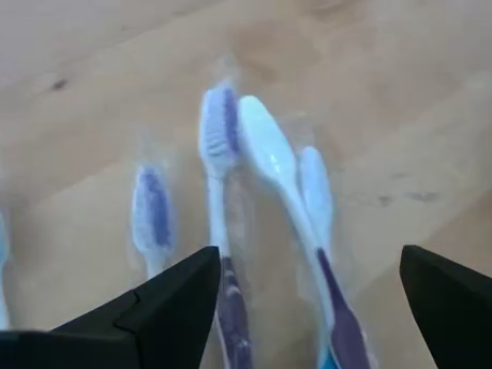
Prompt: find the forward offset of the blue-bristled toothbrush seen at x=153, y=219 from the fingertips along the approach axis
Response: 2.0 cm

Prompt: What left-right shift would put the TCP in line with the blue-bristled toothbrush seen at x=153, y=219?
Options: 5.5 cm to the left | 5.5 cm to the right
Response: 5.5 cm to the left

